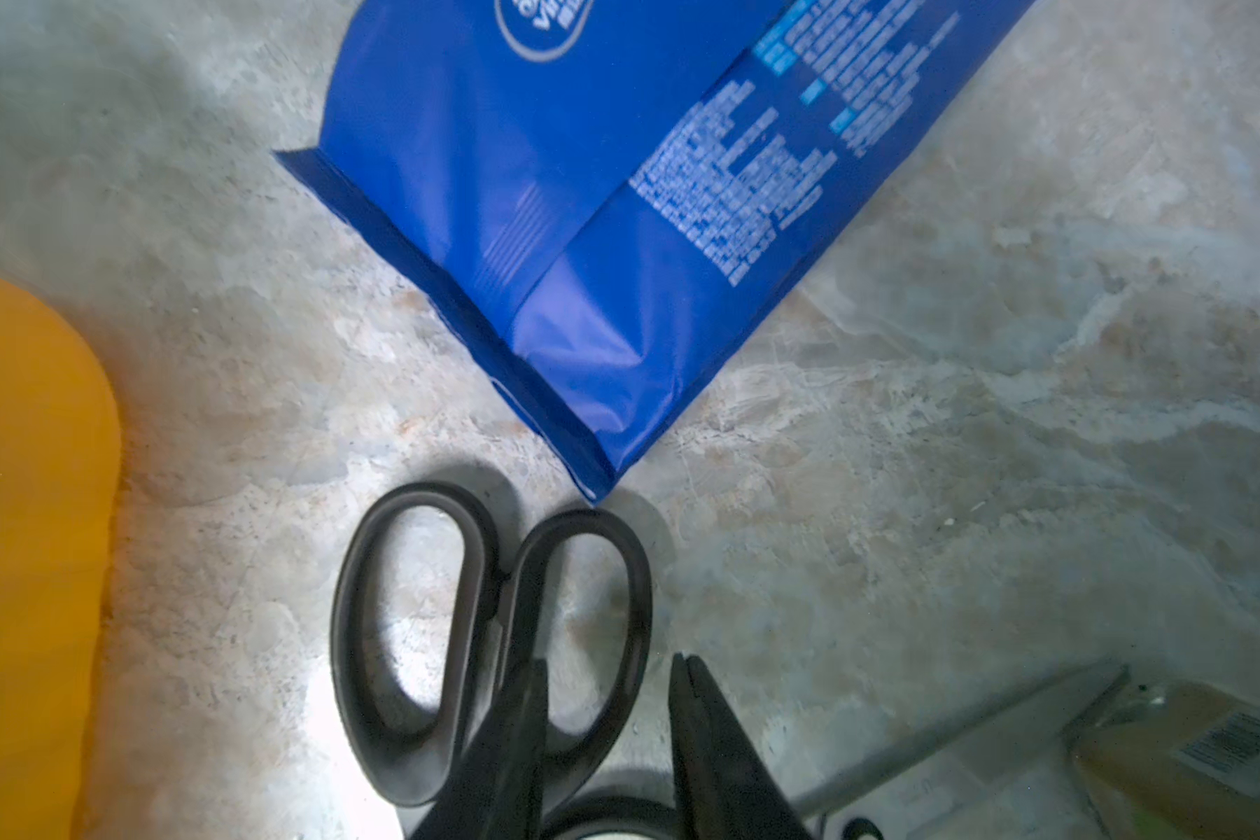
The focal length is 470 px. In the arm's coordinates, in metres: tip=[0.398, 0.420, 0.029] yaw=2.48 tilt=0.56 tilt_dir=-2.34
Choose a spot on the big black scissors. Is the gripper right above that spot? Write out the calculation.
Big black scissors: at (488, 576)
Where the gripper would land: (591, 650)
Error right in the picture ≈ -0.024 m
Error up in the picture ≈ 0.017 m
Picture right, in the arm's axes = (cos(yaw), sin(yaw)) = (cos(2.48), sin(2.48)) = (-0.789, 0.614)
Picture up, in the arm's axes = (-sin(yaw), cos(yaw)) = (-0.614, -0.789)
Move = error right × picture right + error up × picture up = -0.024 × (-0.789, 0.614) + 0.017 × (-0.614, -0.789) = (0.008, -0.028) m
Target = tip + move = (0.398, 0.420) + (0.008, -0.028) = (0.406, 0.392) m
Length of the move = √(0.008² + (-0.028)²) = 0.029 m
Lined up (within 0.02 m)? 0.029 ≥ 0.02, so no
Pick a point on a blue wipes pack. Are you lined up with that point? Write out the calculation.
Blue wipes pack: at (570, 219)
Where the gripper would land: (591, 650)
Error right in the picture ≈ -0.006 m
Error up in the picture ≈ 0.087 m
Picture right, in the arm's axes = (cos(yaw), sin(yaw)) = (cos(2.48), sin(2.48)) = (-0.789, 0.614)
Picture up, in the arm's axes = (-sin(yaw), cos(yaw)) = (-0.614, -0.789)
Move = error right × picture right + error up × picture up = -0.006 × (-0.789, 0.614) + 0.087 × (-0.614, -0.789) = (-0.049, -0.072) m
Target = tip + move = (0.398, 0.420) + (-0.049, -0.072) = (0.349, 0.348) m
Length of the move = √((-0.049)² + (-0.072)²) = 0.087 m
Lined up (within 0.02 m)? 0.087 ≥ 0.02, so no
